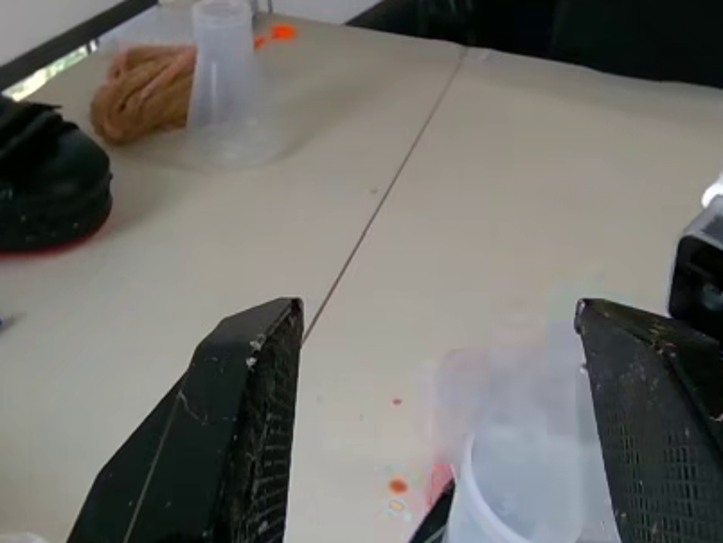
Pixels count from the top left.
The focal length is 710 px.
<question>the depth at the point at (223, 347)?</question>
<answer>Around 7.8 centimetres.</answer>
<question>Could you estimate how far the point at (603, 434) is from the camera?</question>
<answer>Around 9.7 centimetres.</answer>
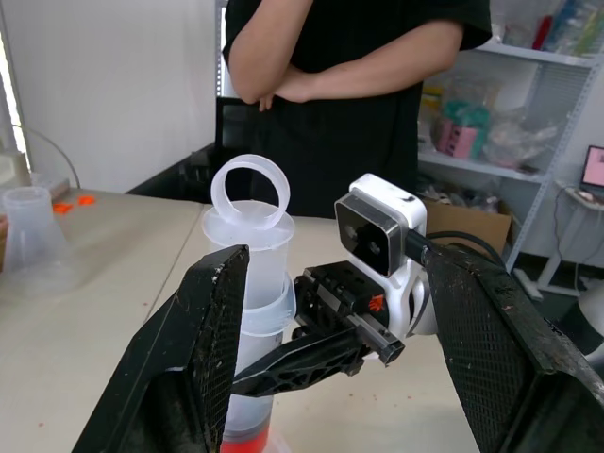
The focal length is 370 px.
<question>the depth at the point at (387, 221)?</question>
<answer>Around 20.9 centimetres.</answer>
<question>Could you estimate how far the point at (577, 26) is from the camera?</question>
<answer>Around 130.8 centimetres.</answer>
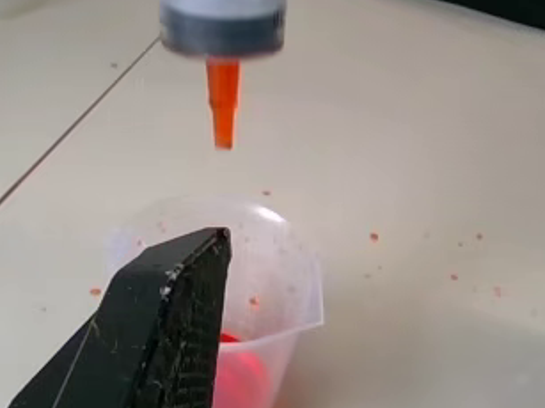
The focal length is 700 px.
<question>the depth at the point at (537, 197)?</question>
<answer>Around 48.1 centimetres.</answer>
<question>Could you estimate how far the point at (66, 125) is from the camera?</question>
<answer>Around 43.9 centimetres.</answer>
